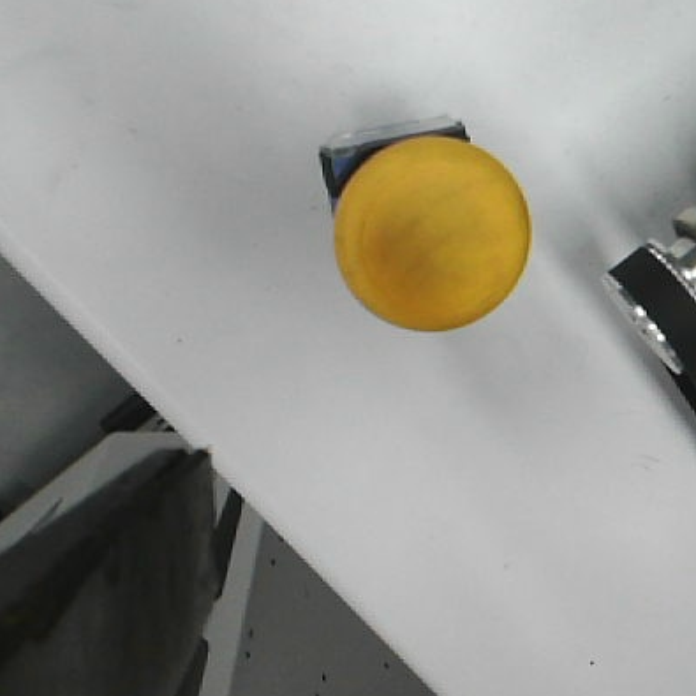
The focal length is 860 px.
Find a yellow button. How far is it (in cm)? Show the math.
Pixel: (430, 214)
Edge pixels: (335, 234), (529, 234)
Apparent span = 529 - 335 = 194 px
Physical span ~ 3.7 cm
Depth = focal length * physical span / apparent span = 860 * 3.7 / 194 = 16.4 cm
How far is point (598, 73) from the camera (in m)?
0.236
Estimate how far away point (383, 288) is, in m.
0.165
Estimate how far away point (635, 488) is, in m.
0.277
